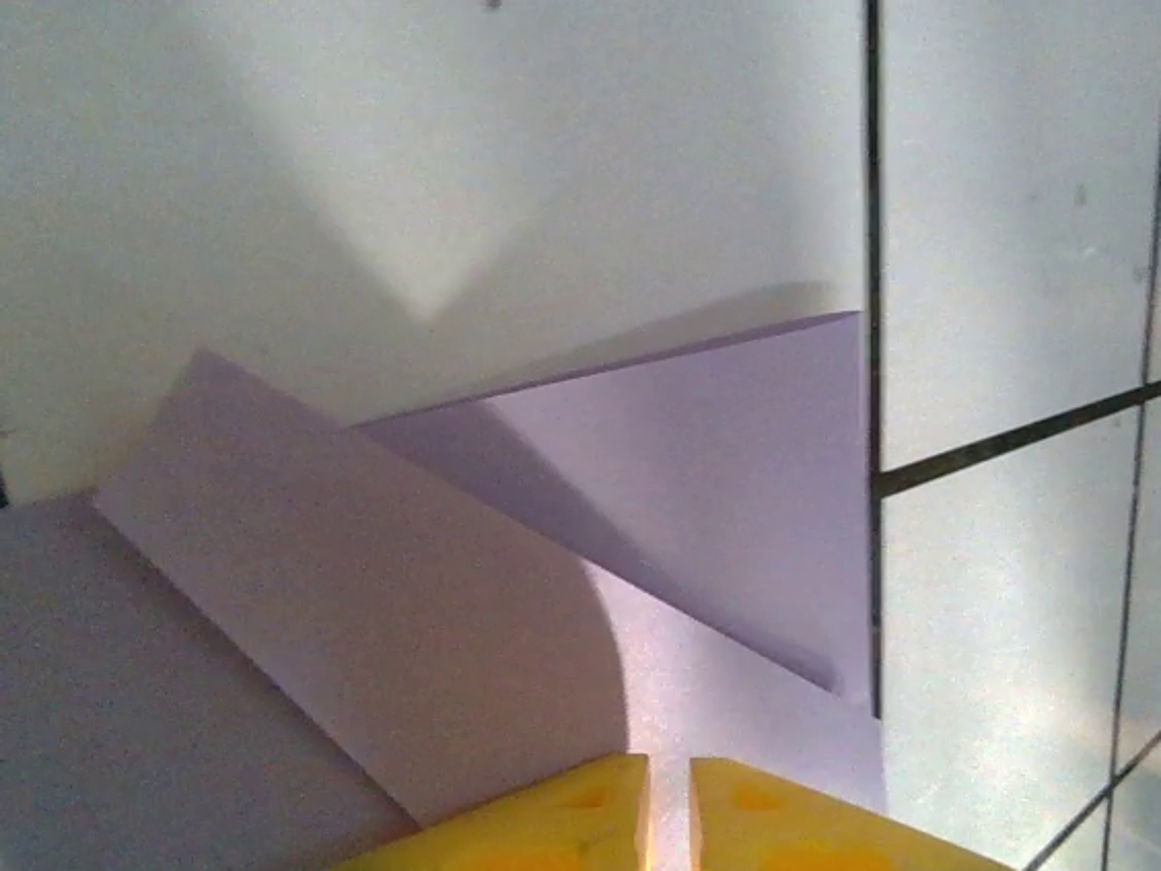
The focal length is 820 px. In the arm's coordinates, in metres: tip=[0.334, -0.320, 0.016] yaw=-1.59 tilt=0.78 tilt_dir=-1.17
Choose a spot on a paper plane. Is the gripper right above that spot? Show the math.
Paper plane: at (680, 495)
Where the gripper would land: (637, 778)
Error right in the picture ≈ 0.006 m
Error up in the picture ≈ 0.034 m
Picture right, in the arm's axes = (cos(yaw), sin(yaw)) = (cos(-1.59), sin(-1.59)) = (-0.019, -1.000)
Picture up, in the arm's axes = (-sin(yaw), cos(yaw)) = (1.000, -0.019)
Move = error right × picture right + error up × picture up = 0.006 × (-0.019, -1.000) + 0.034 × (1.000, -0.019) = (0.034, -0.007) m
Goal = tip + move = (0.334, -0.320) + (0.034, -0.007) = (0.368, -0.327) m
Length of the move = √(0.034² + (-0.007)²) = 0.035 m
Lined up (within 0.02 m)? 0.035 ≥ 0.02, so no
